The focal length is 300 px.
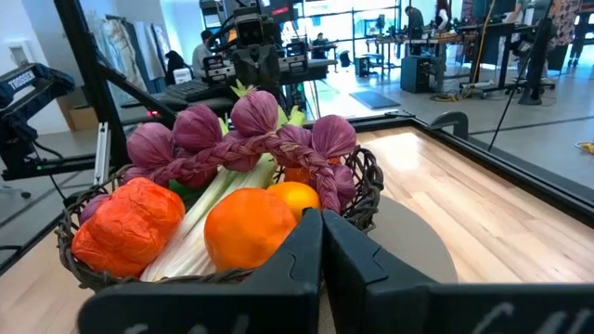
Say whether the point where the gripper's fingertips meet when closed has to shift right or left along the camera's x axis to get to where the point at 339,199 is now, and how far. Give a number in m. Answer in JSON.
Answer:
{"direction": "right", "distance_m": 0.032}

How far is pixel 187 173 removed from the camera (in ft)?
1.01

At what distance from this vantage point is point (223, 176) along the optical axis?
32.9 cm

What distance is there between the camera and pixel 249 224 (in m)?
0.20

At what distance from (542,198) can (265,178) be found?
384 mm

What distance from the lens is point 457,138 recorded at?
0.62m

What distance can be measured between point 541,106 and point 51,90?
210.47 inches

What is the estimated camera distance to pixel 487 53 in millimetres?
4773

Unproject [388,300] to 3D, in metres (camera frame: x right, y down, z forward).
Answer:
(0.016, 0.022, 0.050)

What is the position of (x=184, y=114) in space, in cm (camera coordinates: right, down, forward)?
(-10.8, -5.5, 29.4)

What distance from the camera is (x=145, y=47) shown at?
524.4 centimetres

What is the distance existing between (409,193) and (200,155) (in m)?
0.32

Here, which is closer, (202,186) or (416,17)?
(202,186)

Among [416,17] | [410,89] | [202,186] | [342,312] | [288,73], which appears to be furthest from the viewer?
[410,89]

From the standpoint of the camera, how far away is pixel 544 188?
1.347 ft

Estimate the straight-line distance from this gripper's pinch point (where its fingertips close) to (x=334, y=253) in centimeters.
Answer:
2.7

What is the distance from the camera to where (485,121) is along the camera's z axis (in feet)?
12.35

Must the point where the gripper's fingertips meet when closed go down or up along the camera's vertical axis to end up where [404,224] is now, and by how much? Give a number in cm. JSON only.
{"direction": "down", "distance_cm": 5.2}

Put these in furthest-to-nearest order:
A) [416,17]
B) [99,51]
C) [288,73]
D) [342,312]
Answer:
[416,17], [99,51], [288,73], [342,312]

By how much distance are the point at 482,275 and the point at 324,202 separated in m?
0.18

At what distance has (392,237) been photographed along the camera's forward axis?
367mm

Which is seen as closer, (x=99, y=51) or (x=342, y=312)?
(x=342, y=312)

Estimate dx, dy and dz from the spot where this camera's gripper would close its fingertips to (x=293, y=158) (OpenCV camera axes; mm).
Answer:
(-12, -31, 190)

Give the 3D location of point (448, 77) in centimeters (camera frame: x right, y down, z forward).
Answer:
(269.9, -163.5, 524.8)

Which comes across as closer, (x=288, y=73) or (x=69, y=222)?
(x=69, y=222)

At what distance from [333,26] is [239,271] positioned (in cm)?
578.0

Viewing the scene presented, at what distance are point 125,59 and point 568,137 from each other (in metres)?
6.15
